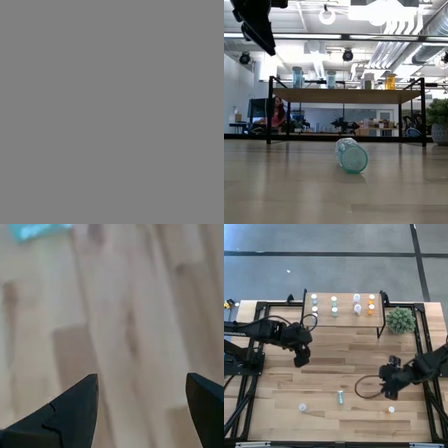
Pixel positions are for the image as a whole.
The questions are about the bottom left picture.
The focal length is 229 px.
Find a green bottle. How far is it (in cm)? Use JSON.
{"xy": [39, 227], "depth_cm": 23.8}
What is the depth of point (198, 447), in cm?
22.0
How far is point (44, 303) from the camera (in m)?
0.241
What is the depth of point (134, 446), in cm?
22.1
